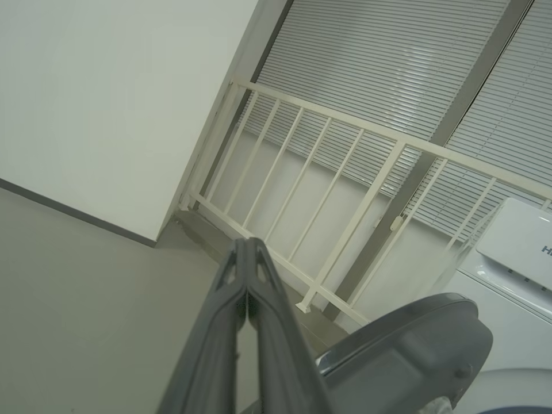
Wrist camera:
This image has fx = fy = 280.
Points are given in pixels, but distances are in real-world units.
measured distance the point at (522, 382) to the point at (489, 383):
3.9 cm
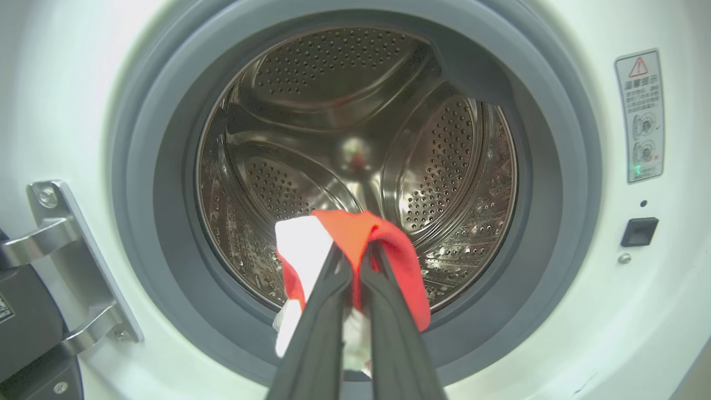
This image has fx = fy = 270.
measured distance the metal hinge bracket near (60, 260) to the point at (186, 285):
8.2 cm
